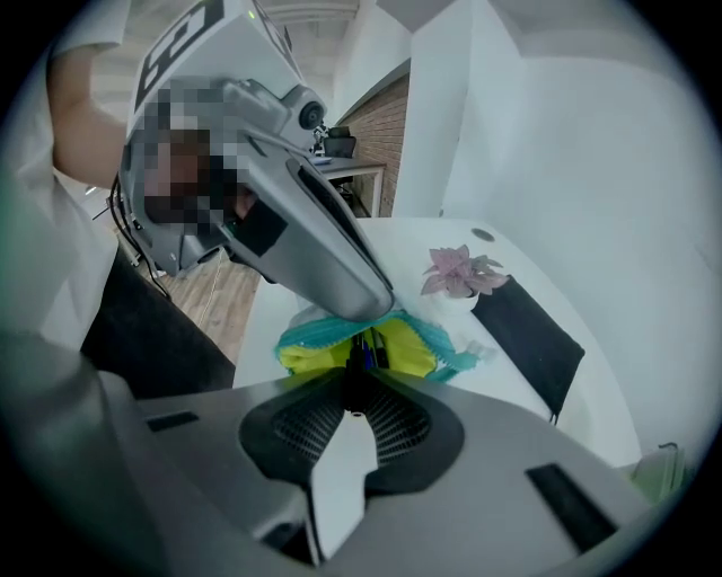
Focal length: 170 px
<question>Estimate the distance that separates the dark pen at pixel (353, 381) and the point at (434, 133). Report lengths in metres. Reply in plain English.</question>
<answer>The segment joining the dark pen at pixel (353, 381) and the point at (434, 133) has a length of 0.694 m.</answer>
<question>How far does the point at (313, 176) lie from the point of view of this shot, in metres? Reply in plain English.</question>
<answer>The picture puts the point at (313, 176) at a depth of 0.104 m.</answer>
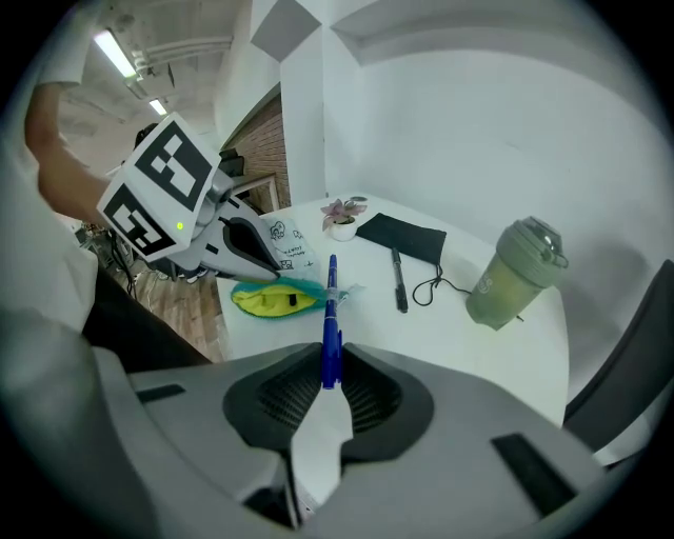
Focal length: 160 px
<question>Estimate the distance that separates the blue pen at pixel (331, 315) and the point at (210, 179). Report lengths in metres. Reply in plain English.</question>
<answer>The segment joining the blue pen at pixel (331, 315) and the point at (210, 179) has a length of 0.152 m.</answer>
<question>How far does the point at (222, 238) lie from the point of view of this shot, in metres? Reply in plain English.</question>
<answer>The picture puts the point at (222, 238) at a depth of 0.137 m.</answer>
